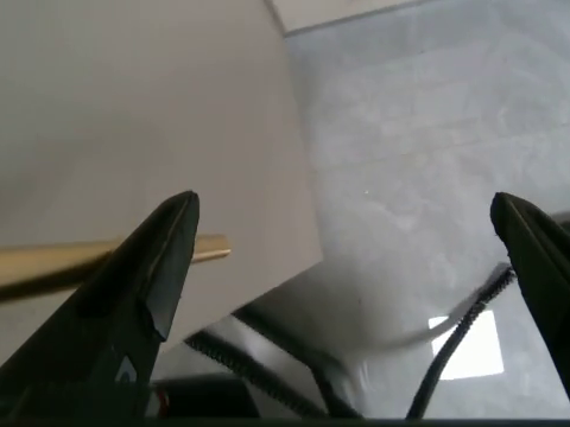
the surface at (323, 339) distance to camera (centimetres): 74.8
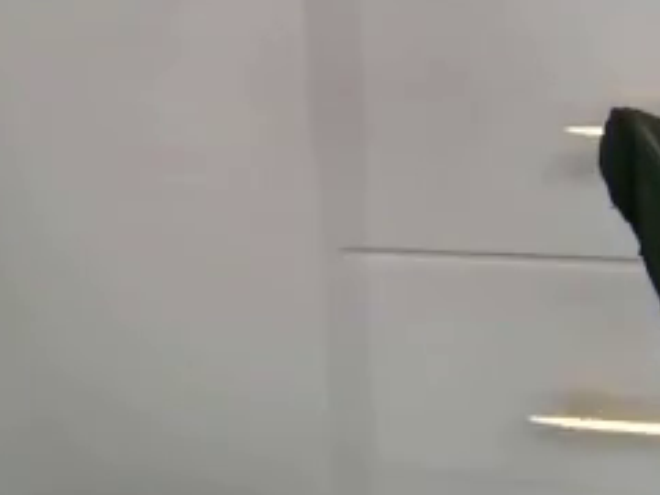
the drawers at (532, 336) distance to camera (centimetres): 60.8
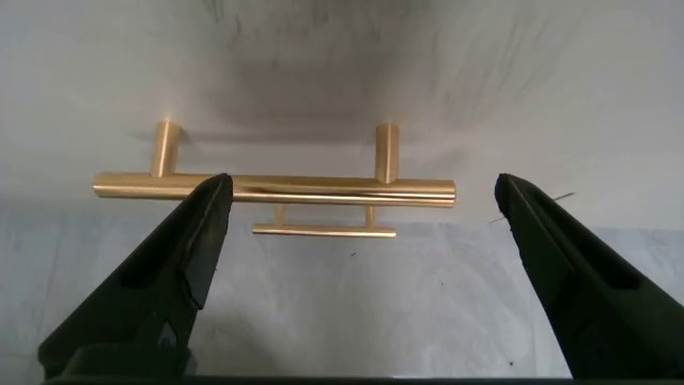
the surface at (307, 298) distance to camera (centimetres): 56.2
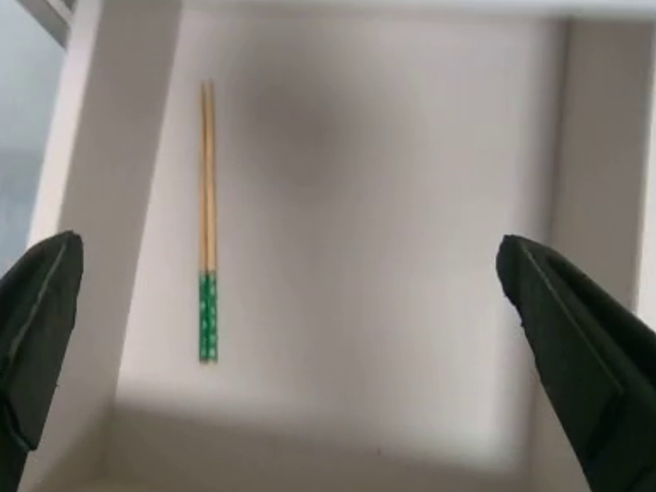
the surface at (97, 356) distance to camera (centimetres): 41.3
